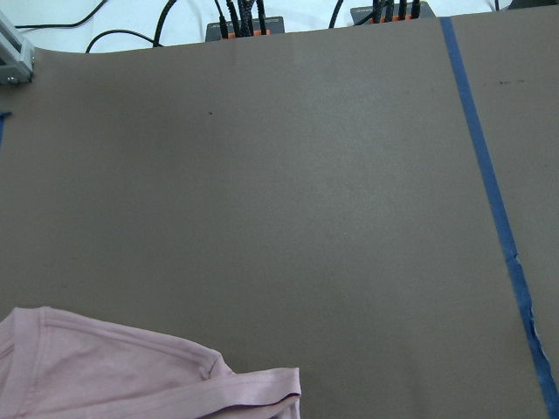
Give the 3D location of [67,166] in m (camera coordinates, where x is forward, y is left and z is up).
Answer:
(0.333, 0.175, 0.035)

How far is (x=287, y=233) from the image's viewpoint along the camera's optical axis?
30.3 centimetres

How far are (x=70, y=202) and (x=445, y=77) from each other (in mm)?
328

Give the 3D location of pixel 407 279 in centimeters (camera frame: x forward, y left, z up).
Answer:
(28.6, -9.0, -5.1)

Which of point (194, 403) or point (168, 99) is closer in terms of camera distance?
point (194, 403)

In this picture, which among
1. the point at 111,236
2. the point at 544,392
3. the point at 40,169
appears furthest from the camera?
the point at 40,169

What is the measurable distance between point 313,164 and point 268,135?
4.5 centimetres

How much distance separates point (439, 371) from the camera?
264 mm

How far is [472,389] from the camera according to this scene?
25.9 centimetres

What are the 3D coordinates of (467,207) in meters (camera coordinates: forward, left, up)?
(0.303, -0.140, 0.001)

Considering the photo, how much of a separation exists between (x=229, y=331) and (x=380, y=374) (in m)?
0.105

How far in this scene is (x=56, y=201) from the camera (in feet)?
1.054

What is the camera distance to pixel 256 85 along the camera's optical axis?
35.3cm

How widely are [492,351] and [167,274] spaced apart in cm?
23.0

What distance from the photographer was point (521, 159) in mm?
315

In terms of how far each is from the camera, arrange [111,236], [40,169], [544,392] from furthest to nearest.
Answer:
[40,169] > [111,236] > [544,392]

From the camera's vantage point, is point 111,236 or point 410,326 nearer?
point 410,326

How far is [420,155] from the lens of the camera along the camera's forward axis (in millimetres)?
321

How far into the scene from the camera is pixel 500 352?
266mm

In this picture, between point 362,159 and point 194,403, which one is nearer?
point 194,403

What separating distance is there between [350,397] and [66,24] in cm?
56.3

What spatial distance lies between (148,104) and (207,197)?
10.7 cm

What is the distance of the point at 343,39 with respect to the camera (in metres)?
0.366
